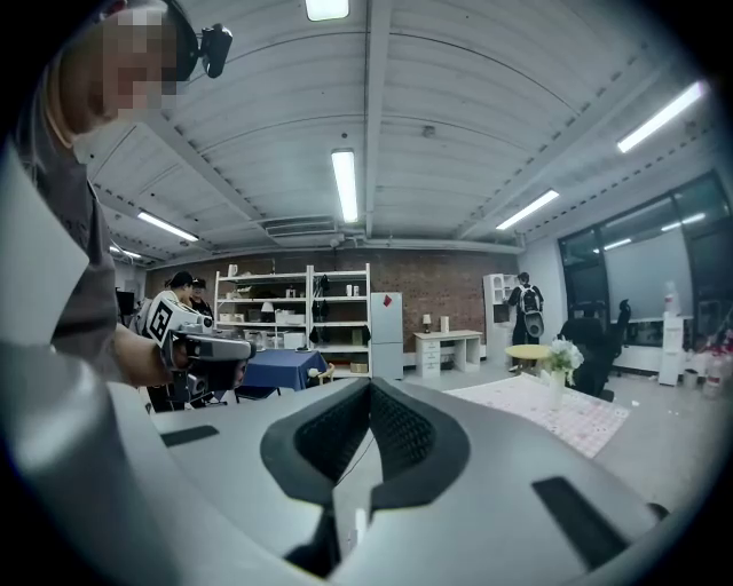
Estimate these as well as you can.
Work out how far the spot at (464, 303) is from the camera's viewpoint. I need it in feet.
~11.6 ft.
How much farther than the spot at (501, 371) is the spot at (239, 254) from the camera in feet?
~2.7 ft.
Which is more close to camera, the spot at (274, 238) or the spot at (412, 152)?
The spot at (412, 152).
